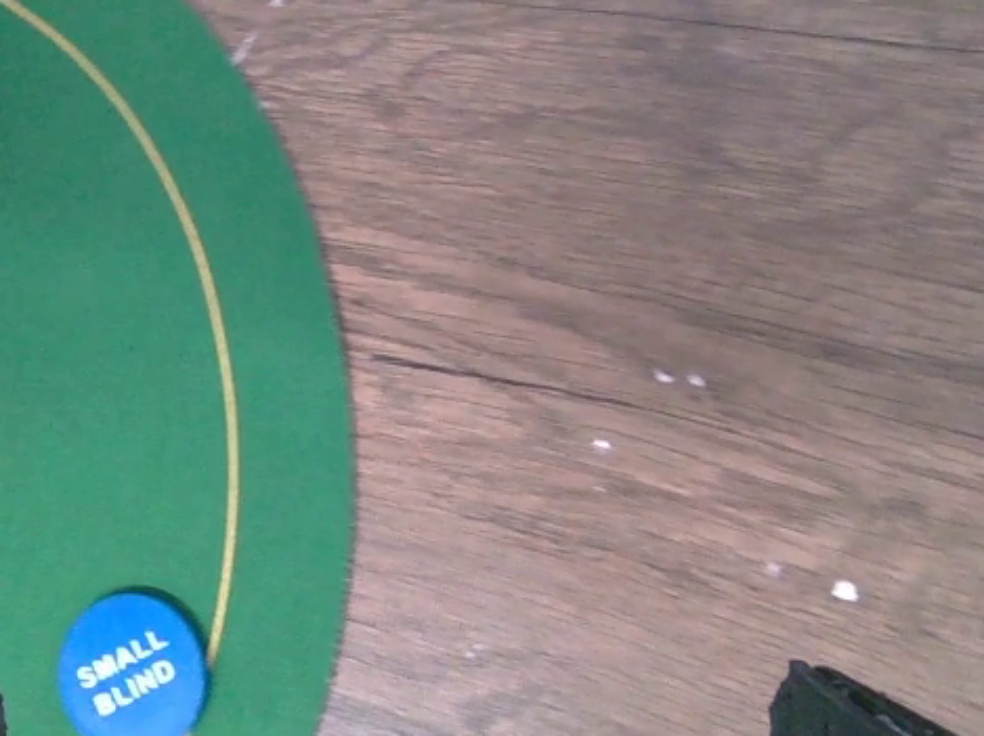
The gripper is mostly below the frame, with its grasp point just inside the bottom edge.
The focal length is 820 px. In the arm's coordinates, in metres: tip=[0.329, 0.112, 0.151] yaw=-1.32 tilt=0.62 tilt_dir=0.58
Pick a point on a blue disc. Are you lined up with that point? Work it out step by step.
Blue disc: at (135, 661)
Spot straight below the gripper: (498, 612)
Error right in the image ≈ -0.108 m
Error up in the image ≈ -0.017 m
Image right, in the arm's axes = (cos(yaw), sin(yaw)) = (cos(-1.32), sin(-1.32)) = (0.248, -0.969)
Image up, in the arm's axes = (-sin(yaw), cos(yaw)) = (0.969, 0.248)
Move = error right × image right + error up × image up = -0.108 × (0.248, -0.969) + (-0.017) × (0.969, 0.248) = (-0.043, 0.100) m
Goal = tip + move = (0.329, 0.112) + (-0.043, 0.100) = (0.286, 0.212) m
Length of the move = √((-0.043)² + 0.100²) = 0.109 m
Lined up (within 0.02 m)? 0.109 ≥ 0.02, so no
